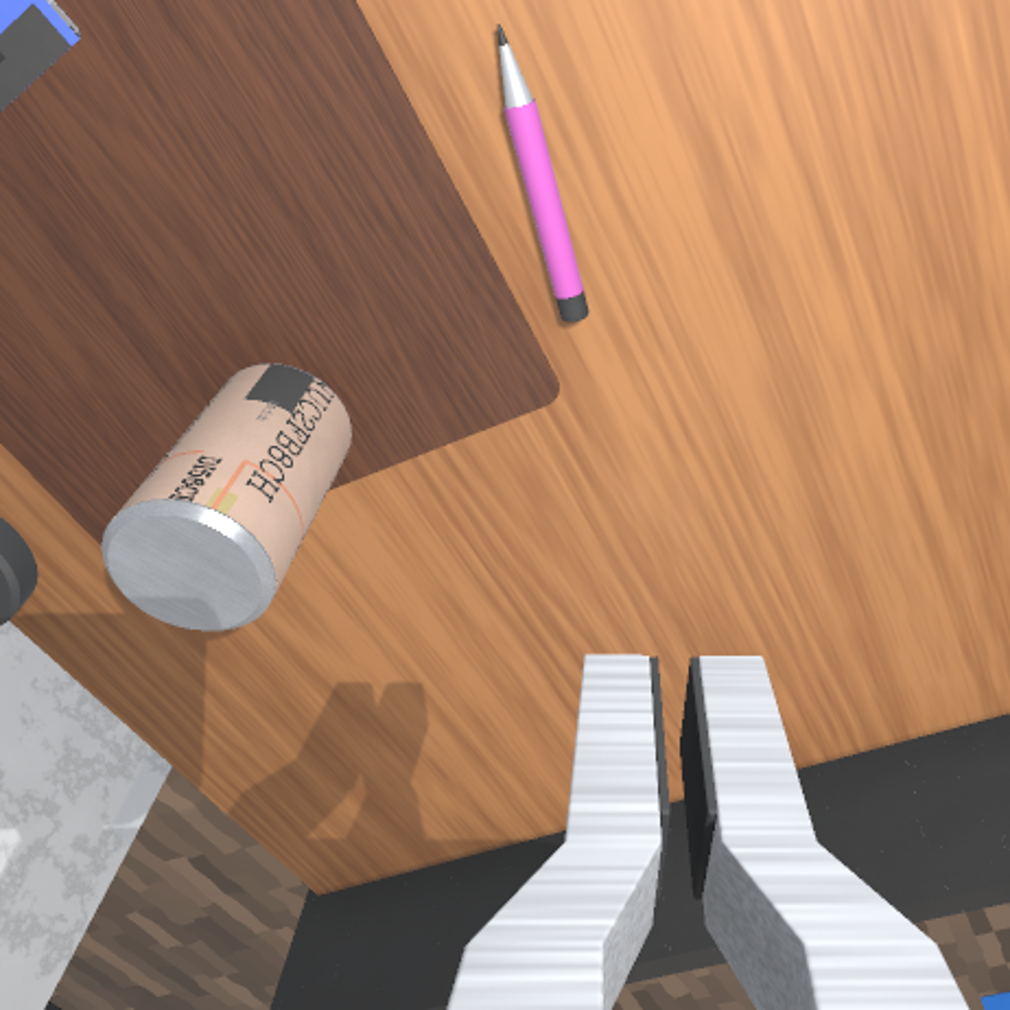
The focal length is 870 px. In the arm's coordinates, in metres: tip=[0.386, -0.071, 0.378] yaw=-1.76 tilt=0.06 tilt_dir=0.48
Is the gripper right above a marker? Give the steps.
Marker: at (541, 186)
Spot straight below the gripper: (645, 182)
Error right in the image ~ -0.044 m
Error up in the image ~ 0.001 m
Image right, in the arm's axes = (cos(yaw), sin(yaw)) = (cos(-1.76), sin(-1.76)) = (-0.188, -0.982)
Image up, in the arm's axes = (-sin(yaw), cos(yaw)) = (0.982, -0.188)
Move = error right * image right + error up * image up = -0.044 * (-0.188, -0.982) + 0.001 * (0.982, -0.188) = (0.009, 0.043) m
New position = tip + move = (0.386, -0.071) + (0.009, 0.043) = (0.395, -0.028) m
Length of the move = sqrt(0.009**2 + 0.043**2) = 0.044 m
Lined up (within 0.02 m)? 0.044 >= 0.02, so no
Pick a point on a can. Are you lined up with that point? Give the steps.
Can: at (230, 501)
Spot straight below the gripper: (645, 182)
Error right in the image ~ -0.156 m
Error up in the image ~ -0.096 m
Image right, in the arm's axes = (cos(yaw), sin(yaw)) = (cos(-1.76), sin(-1.76)) = (-0.188, -0.982)
Image up, in the arm's axes = (-sin(yaw), cos(yaw)) = (0.982, -0.188)
Move = error right * image right + error up * image up = -0.156 * (-0.188, -0.982) + (-0.096) * (0.982, -0.188) = (-0.065, 0.171) m
New position = tip + move = (0.386, -0.071) + (-0.065, 0.171) = (0.321, 0.100) m
Length of the move = sqrt((-0.065)**2 + 0.171**2) = 0.183 m
Lined up (within 0.02 m)? 0.183 >= 0.02, so no
